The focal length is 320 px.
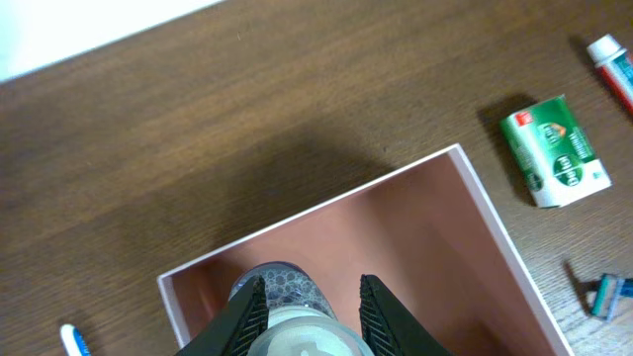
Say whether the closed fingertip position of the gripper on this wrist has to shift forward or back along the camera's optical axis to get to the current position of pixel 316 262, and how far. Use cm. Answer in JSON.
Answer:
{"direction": "forward", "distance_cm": 17.6}

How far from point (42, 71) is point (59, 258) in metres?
0.169

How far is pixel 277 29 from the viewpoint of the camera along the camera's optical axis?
12.20 inches

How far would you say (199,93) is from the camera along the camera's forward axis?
29.0cm

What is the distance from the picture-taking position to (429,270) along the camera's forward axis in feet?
0.890

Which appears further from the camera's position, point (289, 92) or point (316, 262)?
point (289, 92)

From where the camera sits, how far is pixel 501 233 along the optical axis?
18.9 cm

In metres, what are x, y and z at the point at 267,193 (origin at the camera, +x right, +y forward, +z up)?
(-0.043, 0.276, -0.013)

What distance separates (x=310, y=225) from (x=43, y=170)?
0.760 ft

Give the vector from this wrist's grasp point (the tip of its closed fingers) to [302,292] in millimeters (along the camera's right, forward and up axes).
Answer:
(-6, 45, -16)

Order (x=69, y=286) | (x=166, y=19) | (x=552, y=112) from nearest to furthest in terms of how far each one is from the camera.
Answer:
1. (x=69, y=286)
2. (x=552, y=112)
3. (x=166, y=19)

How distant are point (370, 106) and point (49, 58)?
0.298 m

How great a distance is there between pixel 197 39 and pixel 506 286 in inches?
12.78

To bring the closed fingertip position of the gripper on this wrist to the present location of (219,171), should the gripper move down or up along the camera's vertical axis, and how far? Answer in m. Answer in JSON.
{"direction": "up", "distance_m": 0.040}

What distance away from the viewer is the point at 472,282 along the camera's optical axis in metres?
0.254

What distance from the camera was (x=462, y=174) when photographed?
19.9cm

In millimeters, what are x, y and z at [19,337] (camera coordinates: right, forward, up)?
(-229, 245, -122)

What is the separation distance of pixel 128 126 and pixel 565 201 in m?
0.379

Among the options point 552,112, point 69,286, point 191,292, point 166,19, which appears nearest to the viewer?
point 191,292

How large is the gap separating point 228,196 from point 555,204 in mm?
274

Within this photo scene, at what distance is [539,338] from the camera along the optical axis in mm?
192

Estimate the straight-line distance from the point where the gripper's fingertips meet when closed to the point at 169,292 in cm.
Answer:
11.7

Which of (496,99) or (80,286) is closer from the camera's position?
(80,286)

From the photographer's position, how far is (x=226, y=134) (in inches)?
11.19

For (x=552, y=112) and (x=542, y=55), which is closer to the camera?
(x=552, y=112)

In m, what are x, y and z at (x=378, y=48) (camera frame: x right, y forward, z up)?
(0.059, 0.312, 0.127)

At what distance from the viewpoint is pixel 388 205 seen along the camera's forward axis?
0.920 ft
